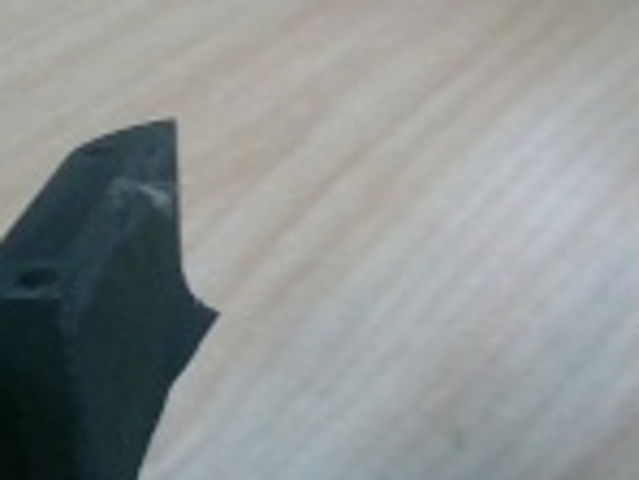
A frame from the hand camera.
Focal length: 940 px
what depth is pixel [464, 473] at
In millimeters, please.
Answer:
152 millimeters
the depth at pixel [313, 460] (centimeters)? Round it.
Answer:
16 centimeters
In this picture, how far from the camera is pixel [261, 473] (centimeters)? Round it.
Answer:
16 centimeters
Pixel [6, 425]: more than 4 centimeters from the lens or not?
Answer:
yes
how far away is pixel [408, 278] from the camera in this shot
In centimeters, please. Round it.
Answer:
17 centimeters
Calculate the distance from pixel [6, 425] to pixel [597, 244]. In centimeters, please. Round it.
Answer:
12 centimeters
